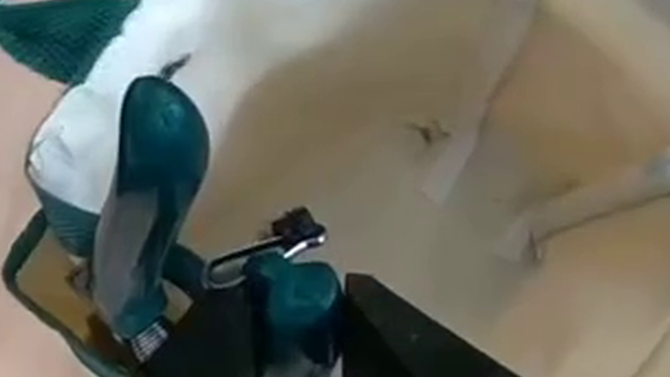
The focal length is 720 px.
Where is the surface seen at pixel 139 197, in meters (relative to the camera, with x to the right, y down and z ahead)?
(-0.031, 0.001, 0.110)

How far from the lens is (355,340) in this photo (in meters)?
0.09

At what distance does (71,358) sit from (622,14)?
0.23 m

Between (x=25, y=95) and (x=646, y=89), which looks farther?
(x=25, y=95)

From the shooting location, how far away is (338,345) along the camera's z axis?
0.10 m

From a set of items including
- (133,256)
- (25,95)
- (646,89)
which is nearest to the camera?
(133,256)

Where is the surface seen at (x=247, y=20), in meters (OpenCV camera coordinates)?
(-0.024, -0.046, 0.194)

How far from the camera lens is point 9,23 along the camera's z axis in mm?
159

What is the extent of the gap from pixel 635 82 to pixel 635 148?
0.70 inches

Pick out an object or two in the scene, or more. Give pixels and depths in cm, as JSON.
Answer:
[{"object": "green-handled pruners", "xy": [146, 201], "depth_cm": 11.0}, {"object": "loop handle", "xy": [71, 3], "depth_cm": 16.4}]

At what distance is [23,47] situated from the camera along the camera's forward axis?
162 mm

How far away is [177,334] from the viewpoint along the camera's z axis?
0.08 metres

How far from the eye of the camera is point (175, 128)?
0.339 feet

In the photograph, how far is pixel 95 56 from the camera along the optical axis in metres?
0.17

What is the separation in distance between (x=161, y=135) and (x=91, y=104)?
2.84 inches

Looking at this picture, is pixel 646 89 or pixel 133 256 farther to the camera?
pixel 646 89

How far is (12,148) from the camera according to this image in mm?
297
